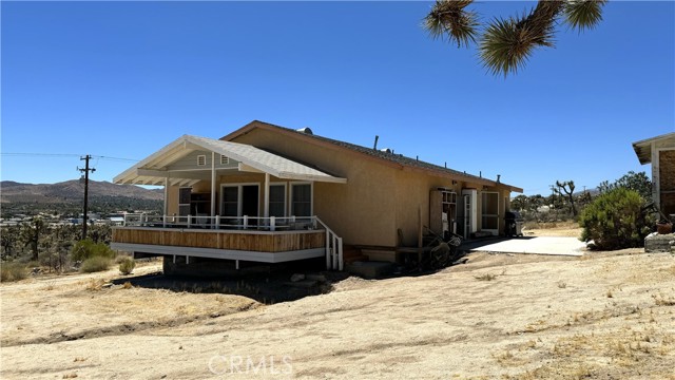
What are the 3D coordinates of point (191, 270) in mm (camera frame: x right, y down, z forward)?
(-5083, 2807, 16859)

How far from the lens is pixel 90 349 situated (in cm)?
812

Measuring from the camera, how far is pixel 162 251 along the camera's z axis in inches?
620

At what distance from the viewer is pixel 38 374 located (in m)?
6.91

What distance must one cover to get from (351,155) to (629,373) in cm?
1203

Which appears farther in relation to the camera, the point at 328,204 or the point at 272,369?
the point at 328,204

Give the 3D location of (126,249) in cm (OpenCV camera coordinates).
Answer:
(-741, 209, 1698)

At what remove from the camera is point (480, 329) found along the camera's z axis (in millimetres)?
7191

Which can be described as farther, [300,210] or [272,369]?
[300,210]

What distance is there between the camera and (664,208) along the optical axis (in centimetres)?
1603

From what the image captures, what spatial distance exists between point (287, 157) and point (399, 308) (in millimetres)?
9414

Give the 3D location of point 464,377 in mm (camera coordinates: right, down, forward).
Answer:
(1327, 1954, 5059)

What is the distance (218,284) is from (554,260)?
9737 mm

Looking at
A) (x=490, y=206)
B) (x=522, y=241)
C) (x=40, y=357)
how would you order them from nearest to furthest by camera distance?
(x=40, y=357), (x=522, y=241), (x=490, y=206)

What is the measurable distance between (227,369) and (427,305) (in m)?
4.45

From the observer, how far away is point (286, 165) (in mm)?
15102

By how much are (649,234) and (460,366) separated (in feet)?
36.1

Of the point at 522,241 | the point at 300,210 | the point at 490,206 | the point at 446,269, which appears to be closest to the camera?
the point at 446,269

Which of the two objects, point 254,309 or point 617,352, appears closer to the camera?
point 617,352

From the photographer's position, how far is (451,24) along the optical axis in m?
8.09

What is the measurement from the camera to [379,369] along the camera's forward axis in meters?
5.80

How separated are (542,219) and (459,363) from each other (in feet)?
125

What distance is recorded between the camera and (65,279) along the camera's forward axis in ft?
60.0
